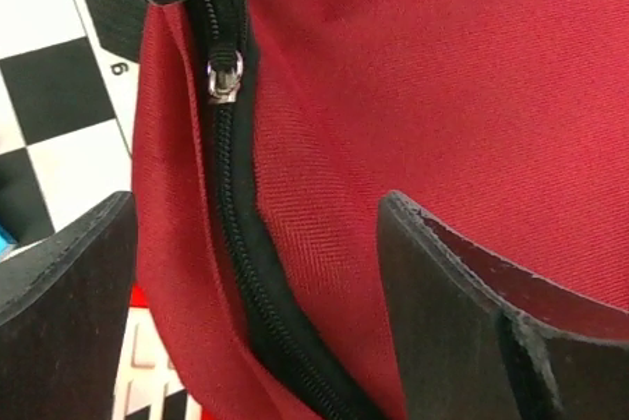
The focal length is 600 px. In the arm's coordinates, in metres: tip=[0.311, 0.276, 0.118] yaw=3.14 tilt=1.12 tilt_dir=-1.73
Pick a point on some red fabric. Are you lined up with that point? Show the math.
Red fabric: pixel (539, 66)
Going straight down, the gripper lands at: (233, 209)
Gap right in the picture: about 0.114 m
Gap up in the picture: about 0.053 m
Picture right, in the arm's axes = (cos(yaw), sin(yaw)) = (cos(3.14), sin(3.14)) = (-1.000, 0.002)
Picture up, in the arm's axes = (-sin(yaw), cos(yaw)) = (-0.002, -1.000)
Move = gap right * picture right + gap up * picture up = 0.114 * (-1.000, 0.002) + 0.053 * (-0.002, -1.000) = (-0.114, -0.053) m
Target = tip + move = (0.311, 0.276) + (-0.114, -0.053) = (0.197, 0.223) m
Distance to move = sqrt((-0.114)^2 + (-0.053)^2) = 0.126 m
Lined up (within 0.02 m)? 0.126 >= 0.02, so no
